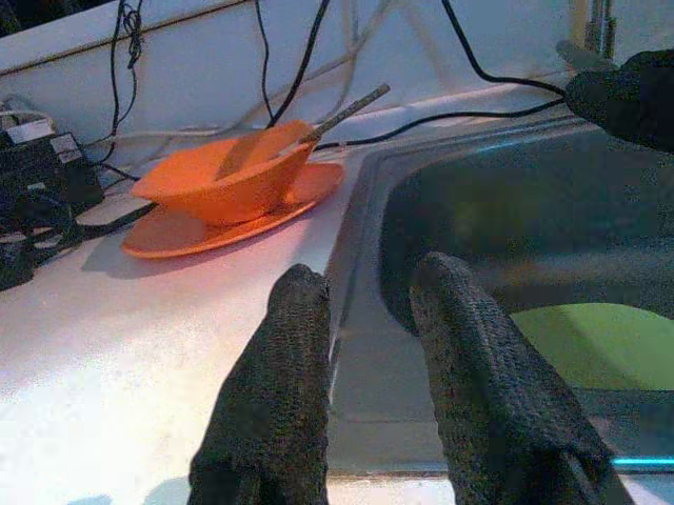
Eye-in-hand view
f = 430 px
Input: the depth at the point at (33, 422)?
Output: It's 22.8 centimeters away.
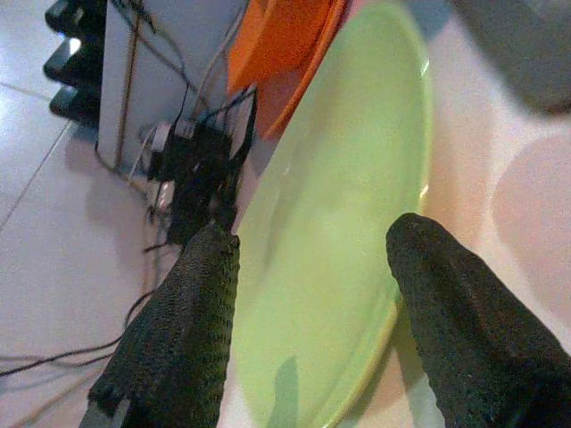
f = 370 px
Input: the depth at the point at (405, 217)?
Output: It's 10.3 centimeters away.
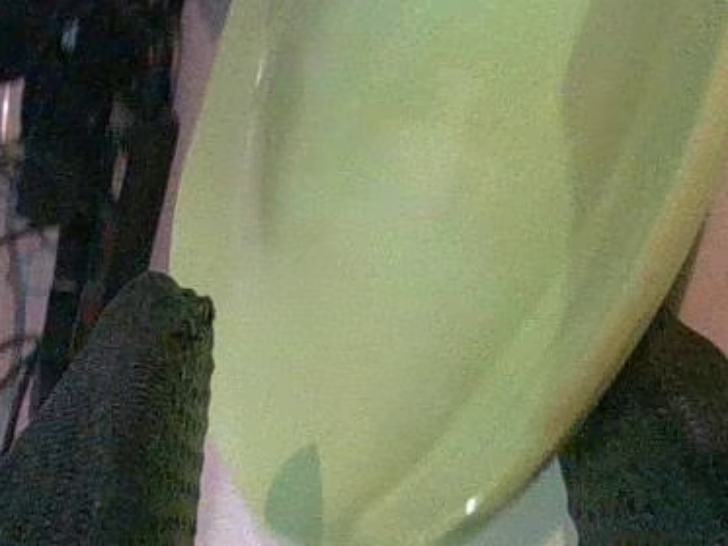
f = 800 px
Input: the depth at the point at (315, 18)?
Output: It's 22.3 centimeters away.
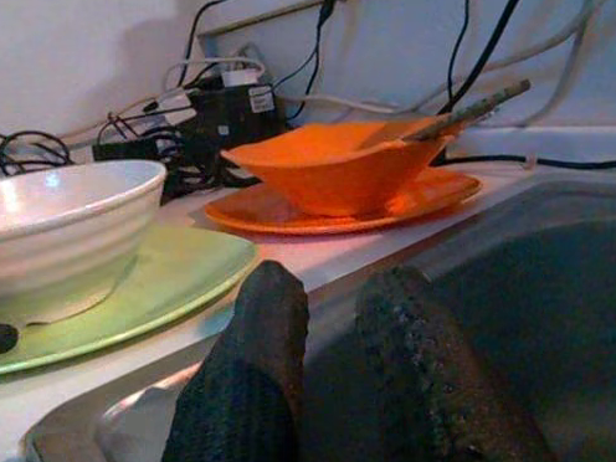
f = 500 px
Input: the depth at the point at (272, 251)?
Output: It's 36.1 centimeters away.
